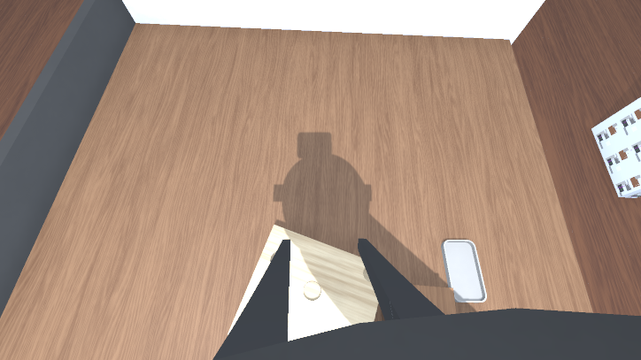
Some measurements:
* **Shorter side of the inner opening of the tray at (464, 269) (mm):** 42 millimeters
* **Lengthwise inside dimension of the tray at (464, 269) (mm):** 79 millimeters
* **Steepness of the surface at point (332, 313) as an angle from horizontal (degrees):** 0°
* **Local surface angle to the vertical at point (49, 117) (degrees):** 0°
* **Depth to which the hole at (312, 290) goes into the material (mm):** 9 millimeters
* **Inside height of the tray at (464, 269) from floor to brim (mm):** 8 millimeters
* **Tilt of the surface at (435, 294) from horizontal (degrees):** 0°
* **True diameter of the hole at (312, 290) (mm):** 23 millimeters
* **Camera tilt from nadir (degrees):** 22°
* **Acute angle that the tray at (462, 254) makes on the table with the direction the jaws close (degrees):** 88°
